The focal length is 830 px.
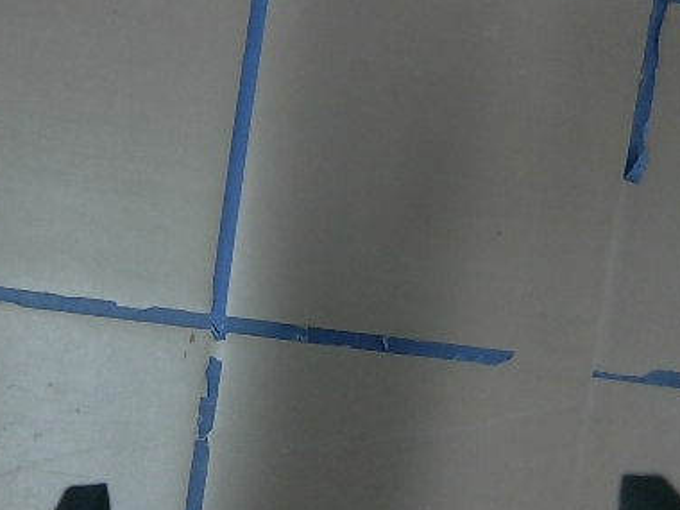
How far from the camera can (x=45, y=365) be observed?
50.6cm

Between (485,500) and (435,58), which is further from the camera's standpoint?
(485,500)

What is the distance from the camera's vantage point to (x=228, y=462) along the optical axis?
523 mm

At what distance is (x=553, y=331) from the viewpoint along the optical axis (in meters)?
0.531

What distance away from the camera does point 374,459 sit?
0.531 m

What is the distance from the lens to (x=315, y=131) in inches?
19.84

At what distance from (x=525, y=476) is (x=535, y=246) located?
147mm

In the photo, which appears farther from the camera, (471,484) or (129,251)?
(471,484)

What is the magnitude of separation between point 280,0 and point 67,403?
0.280 m

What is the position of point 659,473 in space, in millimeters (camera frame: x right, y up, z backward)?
(203, -138, -548)

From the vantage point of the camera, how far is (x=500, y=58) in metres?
0.509

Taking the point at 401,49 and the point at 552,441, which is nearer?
the point at 401,49

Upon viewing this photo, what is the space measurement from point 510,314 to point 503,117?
0.403 ft

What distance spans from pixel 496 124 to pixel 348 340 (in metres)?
0.163

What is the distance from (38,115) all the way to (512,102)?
29.0 cm

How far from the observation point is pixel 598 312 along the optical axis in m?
0.532

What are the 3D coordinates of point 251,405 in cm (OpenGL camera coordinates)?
(-5.5, -9.3, -52.0)

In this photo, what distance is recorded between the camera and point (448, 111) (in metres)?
0.510

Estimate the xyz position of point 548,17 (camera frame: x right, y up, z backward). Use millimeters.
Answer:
(128, 147, -508)

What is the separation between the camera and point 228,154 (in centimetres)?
50.1

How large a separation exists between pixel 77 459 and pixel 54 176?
0.176m
